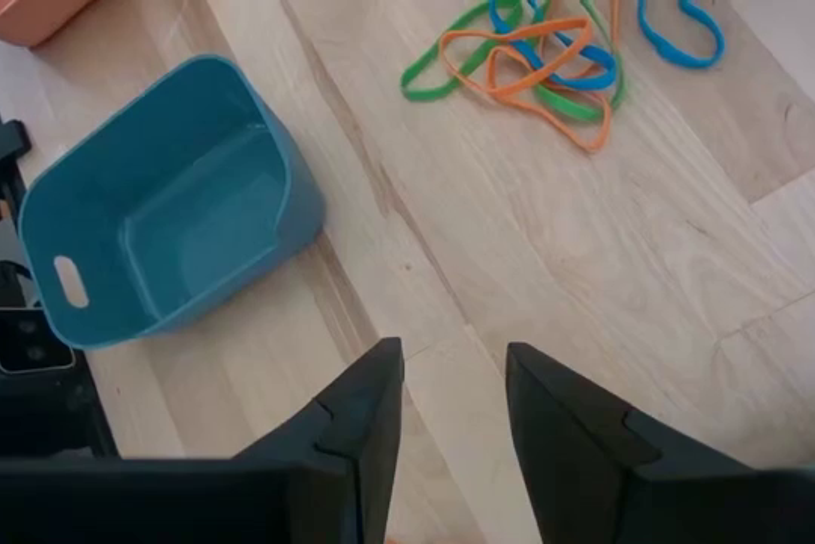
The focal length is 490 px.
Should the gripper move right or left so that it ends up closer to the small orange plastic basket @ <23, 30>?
left
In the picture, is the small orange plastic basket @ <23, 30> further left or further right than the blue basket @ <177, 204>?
left
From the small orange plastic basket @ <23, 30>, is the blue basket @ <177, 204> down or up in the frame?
down
